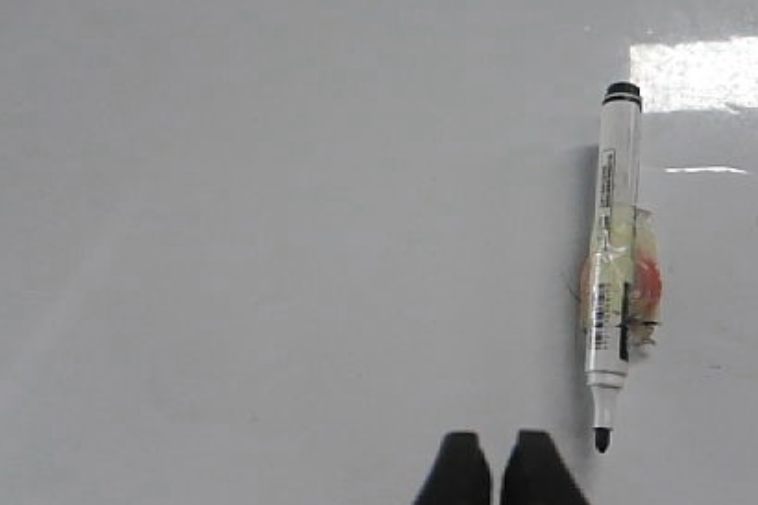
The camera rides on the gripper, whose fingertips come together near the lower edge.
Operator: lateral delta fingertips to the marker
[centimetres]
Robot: right: 4.5 cm
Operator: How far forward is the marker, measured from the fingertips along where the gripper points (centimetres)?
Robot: 20.8 cm
